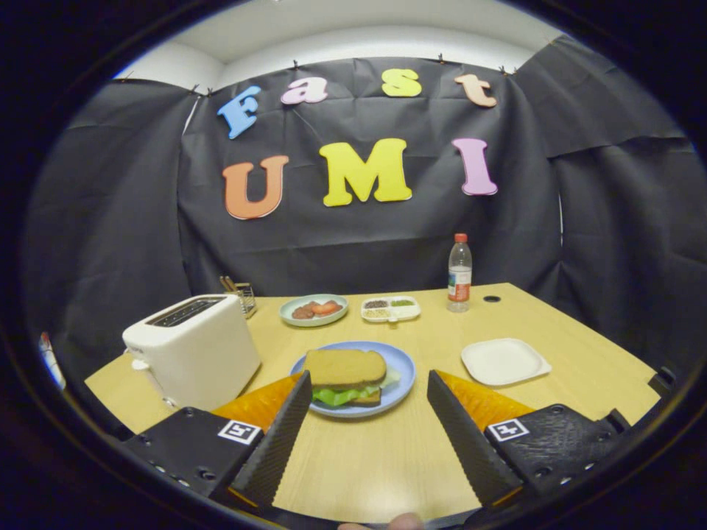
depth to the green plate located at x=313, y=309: 66.6 cm
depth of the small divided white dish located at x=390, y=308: 63.7 cm
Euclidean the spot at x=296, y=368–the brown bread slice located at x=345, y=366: 9.1 cm
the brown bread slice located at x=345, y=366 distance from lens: 32.0 cm
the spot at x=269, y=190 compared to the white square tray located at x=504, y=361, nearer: the white square tray located at x=504, y=361
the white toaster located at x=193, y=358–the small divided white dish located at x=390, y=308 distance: 51.6 cm
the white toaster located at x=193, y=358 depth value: 22.3 cm
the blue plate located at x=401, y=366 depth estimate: 34.8 cm
